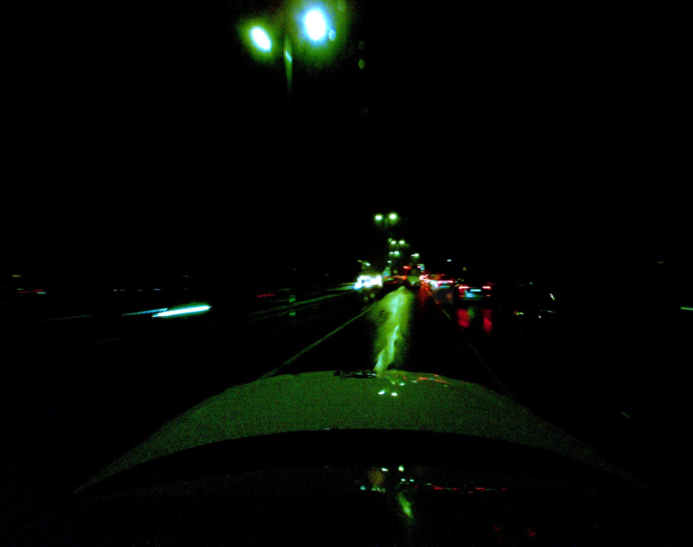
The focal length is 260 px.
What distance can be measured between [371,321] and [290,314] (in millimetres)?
2845

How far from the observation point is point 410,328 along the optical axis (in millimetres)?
7489

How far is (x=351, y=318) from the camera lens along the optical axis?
372 inches

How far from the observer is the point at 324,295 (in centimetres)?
1149

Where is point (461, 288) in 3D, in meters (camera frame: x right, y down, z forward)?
(6.12, 0.90, 14.39)

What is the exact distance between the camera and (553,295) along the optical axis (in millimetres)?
4344

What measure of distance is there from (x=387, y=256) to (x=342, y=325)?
30.0 m

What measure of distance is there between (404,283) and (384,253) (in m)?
5.27

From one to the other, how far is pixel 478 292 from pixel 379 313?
6.58 metres

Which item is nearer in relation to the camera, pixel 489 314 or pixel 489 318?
pixel 489 318

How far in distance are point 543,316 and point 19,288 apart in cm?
3450

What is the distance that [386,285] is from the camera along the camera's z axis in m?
34.4

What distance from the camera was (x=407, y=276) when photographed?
35.1 m

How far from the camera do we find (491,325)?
7885 millimetres

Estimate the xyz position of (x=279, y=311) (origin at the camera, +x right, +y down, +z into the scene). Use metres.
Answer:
(-2.20, 1.19, 7.98)

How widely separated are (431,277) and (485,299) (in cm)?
2731

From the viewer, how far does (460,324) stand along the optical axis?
26.2ft

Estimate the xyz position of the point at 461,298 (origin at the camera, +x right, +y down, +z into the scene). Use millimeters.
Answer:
(6353, 1522, 14980)

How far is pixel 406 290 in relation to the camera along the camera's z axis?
1381 inches
